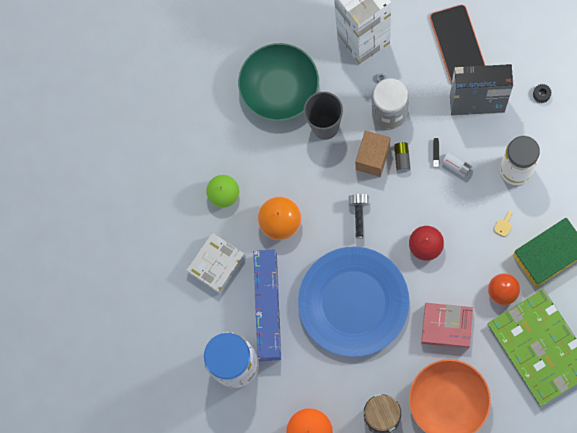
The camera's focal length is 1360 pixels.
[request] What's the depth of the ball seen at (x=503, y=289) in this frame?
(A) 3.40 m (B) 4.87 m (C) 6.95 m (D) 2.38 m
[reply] D
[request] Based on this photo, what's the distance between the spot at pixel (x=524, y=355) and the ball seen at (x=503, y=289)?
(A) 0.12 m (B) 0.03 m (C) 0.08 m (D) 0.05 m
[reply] A
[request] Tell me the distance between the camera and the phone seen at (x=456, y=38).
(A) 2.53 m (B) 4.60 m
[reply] A
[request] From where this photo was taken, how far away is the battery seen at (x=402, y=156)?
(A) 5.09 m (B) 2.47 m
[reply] B
